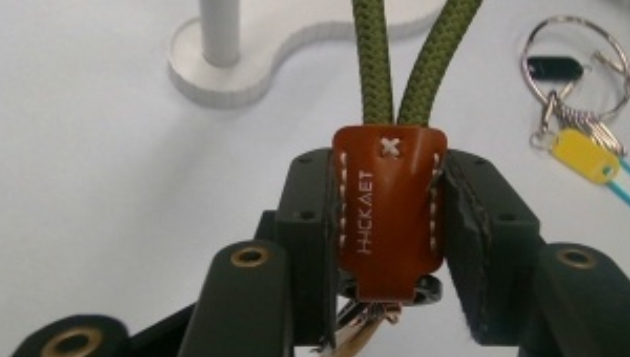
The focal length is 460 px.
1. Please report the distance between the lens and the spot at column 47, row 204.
The camera's distance to the spot at column 47, row 204 comes out to 9.0 inches.
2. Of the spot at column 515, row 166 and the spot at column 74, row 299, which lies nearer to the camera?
Between the spot at column 515, row 166 and the spot at column 74, row 299, the one more in the foreground is the spot at column 74, row 299.
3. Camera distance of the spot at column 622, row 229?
The depth of the spot at column 622, row 229 is 10.9 inches.
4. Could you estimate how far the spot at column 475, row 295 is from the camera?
The range from the camera to the spot at column 475, row 295 is 3.2 inches.
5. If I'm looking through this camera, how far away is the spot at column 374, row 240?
The camera depth at the spot at column 374, row 240 is 4.0 inches.
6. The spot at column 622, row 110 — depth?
The z-distance from the camera to the spot at column 622, row 110 is 12.8 inches.
